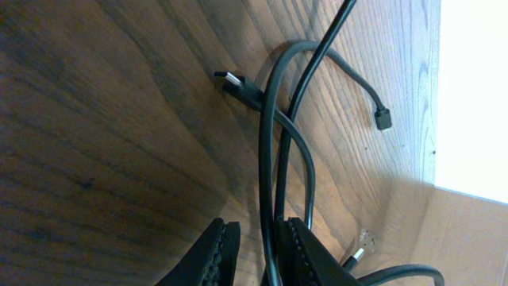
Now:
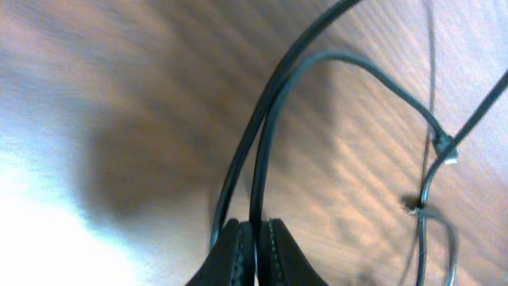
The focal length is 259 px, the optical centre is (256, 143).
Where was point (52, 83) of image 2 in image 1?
out of view
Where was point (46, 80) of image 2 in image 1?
out of view
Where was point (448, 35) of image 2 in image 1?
out of view
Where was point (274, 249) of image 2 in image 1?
on the gripper
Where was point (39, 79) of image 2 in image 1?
out of view
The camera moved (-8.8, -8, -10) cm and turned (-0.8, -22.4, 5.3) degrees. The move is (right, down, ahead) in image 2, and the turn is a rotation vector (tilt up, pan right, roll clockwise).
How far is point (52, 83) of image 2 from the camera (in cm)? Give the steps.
In image 1: out of view, so can't triangulate
Depth by eye: about 8.7 cm
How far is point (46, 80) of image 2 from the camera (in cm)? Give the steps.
In image 1: out of view, so can't triangulate
Depth by eye: about 8.6 cm
